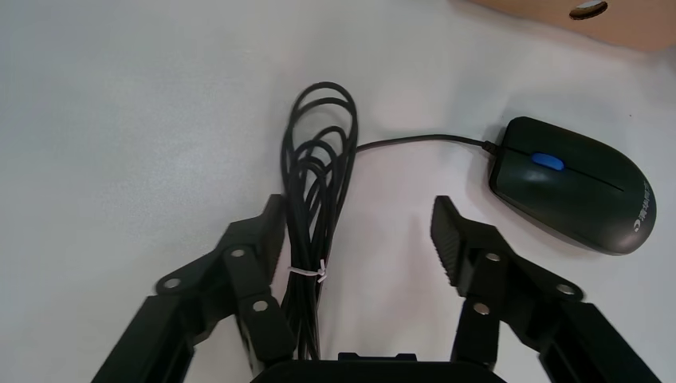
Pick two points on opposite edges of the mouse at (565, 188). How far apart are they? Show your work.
Physical size ≈ 5.7 cm
Edge pixels: (547, 226), (591, 138)
Apparent size = sqrt((591 - 547)^2 + (226 - 138)^2) = 98 px
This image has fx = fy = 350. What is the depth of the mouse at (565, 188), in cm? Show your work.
Depth = focal length * physical size / apparent size = 350 * 5.7 / 98 = 20.4 cm
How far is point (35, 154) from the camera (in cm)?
16.5
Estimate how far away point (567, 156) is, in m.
0.19
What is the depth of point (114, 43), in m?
0.18
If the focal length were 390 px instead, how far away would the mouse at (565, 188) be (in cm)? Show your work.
Depth = focal length * physical size / apparent size = 390 * 5.7 / 98 = 22.7 cm
